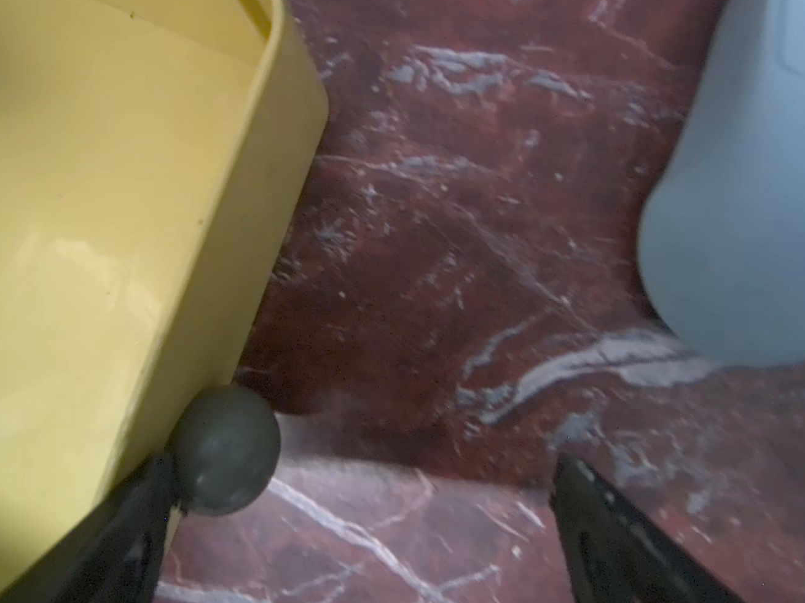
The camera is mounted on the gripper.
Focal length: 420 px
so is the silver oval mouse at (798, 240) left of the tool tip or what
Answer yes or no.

no

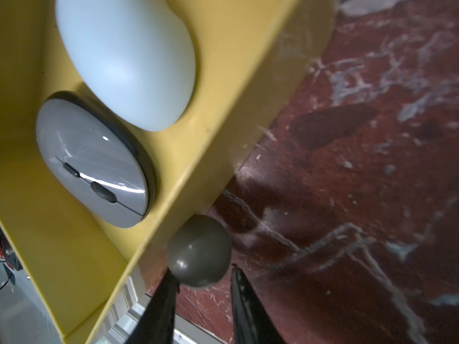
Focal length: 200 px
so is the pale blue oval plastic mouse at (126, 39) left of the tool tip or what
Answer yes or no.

yes

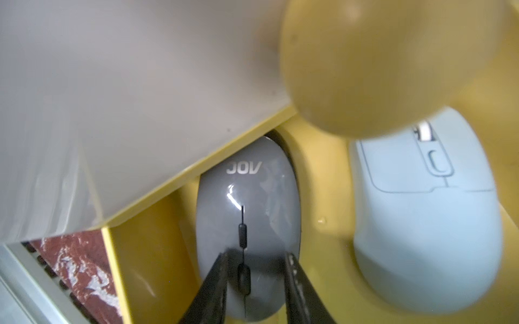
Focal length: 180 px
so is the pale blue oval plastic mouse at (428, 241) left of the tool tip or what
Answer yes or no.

no

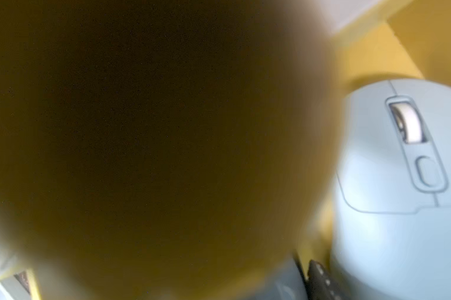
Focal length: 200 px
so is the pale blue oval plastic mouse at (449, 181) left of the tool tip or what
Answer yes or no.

no

